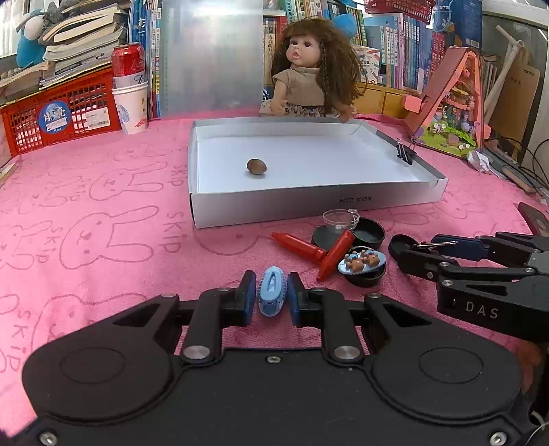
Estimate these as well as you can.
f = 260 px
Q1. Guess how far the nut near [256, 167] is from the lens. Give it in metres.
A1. Approximately 0.290 m.

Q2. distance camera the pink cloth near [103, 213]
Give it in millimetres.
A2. Approximately 227 mm.

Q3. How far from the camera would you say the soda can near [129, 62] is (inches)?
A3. Approximately 13.5 in.

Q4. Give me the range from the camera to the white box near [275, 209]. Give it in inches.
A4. Approximately 8.8 in.

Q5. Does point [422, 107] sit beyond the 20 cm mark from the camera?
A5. Yes.

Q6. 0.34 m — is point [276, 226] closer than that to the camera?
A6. Yes.

